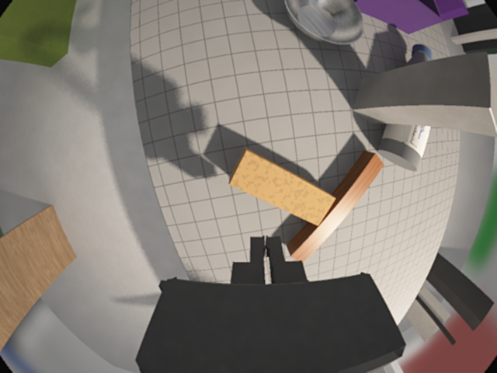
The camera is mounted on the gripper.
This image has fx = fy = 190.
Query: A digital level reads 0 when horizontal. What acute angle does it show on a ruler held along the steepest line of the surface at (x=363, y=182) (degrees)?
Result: 0°.
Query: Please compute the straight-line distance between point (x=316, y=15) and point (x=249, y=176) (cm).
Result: 19.1 cm.
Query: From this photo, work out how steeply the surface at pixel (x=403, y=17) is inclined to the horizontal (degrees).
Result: 90°.
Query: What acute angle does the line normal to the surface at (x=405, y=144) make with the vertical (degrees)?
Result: 42°.
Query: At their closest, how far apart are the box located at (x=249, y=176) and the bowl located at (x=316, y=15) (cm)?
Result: 12.2 cm.
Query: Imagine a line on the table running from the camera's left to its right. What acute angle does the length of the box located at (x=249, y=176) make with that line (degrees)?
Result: 27°.
